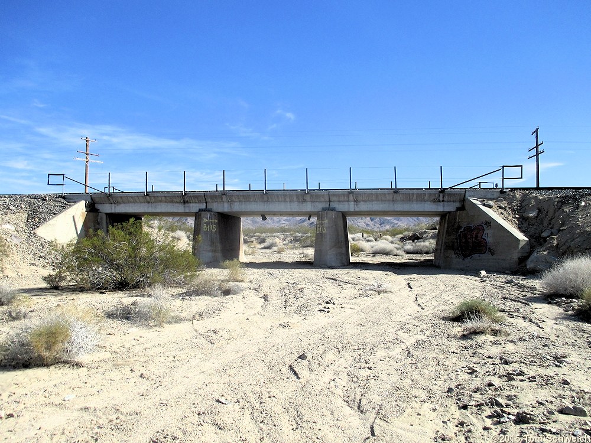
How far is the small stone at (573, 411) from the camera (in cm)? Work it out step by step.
Edges: (558, 410), (588, 414)
Real size ≈ 34.1 cm
Apparent size = √((588 − 558)² + (414 − 410)²) = 30 px
Focal length ≈ 410 px
Depth = focal length × real size ÷ apparent size = 410 × 34.1 ÷ 30 = 466.0 cm
